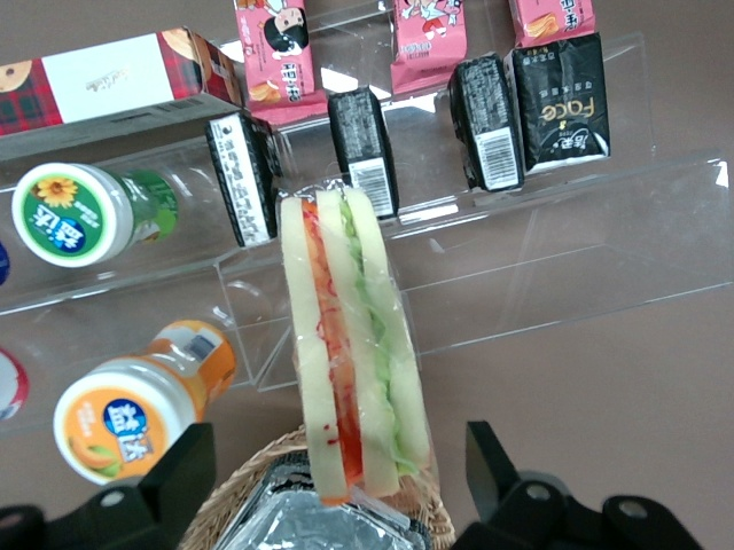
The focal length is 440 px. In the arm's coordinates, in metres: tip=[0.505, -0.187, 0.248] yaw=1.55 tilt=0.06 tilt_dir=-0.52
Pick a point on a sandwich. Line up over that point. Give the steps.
Sandwich: pixel (351, 344)
Where the gripper would land: (349, 400)
Offset right in the image: about 0.000 m
Offset up in the image: about 0.017 m
Image right, in the arm's axes = (cos(yaw), sin(yaw)) = (cos(1.55), sin(1.55)) = (0.021, 1.000)
Image up, in the arm's axes = (-sin(yaw), cos(yaw)) = (-1.000, 0.021)
Move = offset right * image right + offset up * image up = 0.000 * (0.021, 1.000) + 0.017 * (-1.000, 0.021) = (-0.017, 0.000) m
Target = tip + move = (0.505, -0.187) + (-0.017, 0.000) = (0.488, -0.187) m
Length of the move = sqrt((-0.017)^2 + 0.000^2) = 0.017 m
Lined up before moving (within 0.02 m)? 0.017 < 0.02, so yes
